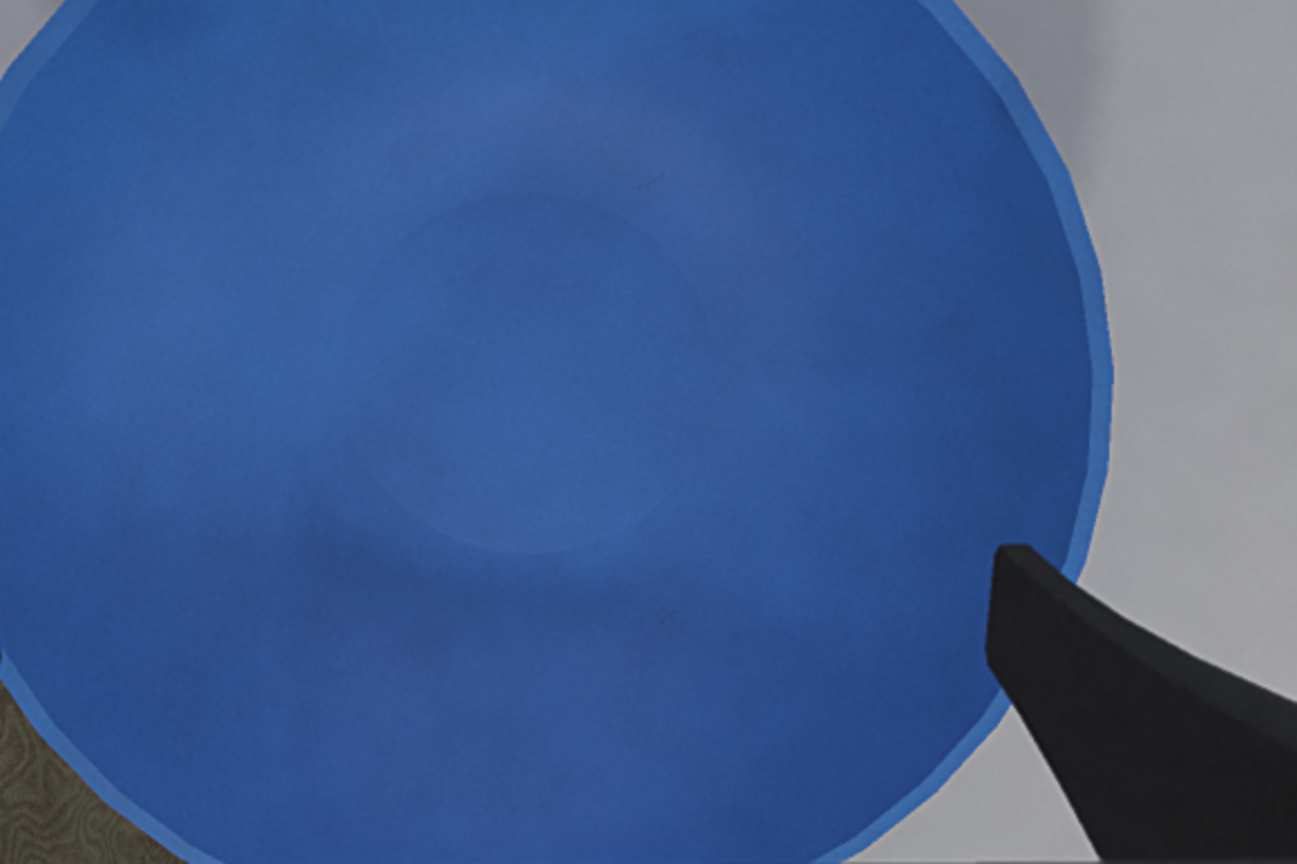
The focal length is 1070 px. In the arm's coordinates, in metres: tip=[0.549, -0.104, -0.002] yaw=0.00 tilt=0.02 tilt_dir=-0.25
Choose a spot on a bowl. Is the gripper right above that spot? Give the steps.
Bowl: at (507, 365)
Going straight down, the gripper lands at: (519, 376)
Gap right in the image ~ -0.002 m
Gap up in the image ~ 0.002 m
Image right, in the arm's axes = (cos(yaw), sin(yaw)) = (cos(0.00), sin(0.00)) = (1.000, 0.000)
Image up, in the arm's axes = (-sin(yaw), cos(yaw)) = (0.000, 1.000)
Move = gap right * image right + gap up * image up = -0.002 * (1.000, 0.000) + 0.002 * (0.000, 1.000) = (-0.002, 0.002) m
Goal = tip + move = (0.549, -0.104) + (-0.002, 0.002) = (0.547, -0.102) m
Distance to move = sqrt((-0.002)**2 + 0.002**2) = 0.003 m
Lined up (within 0.02 m)? 0.003 < 0.02, so yes
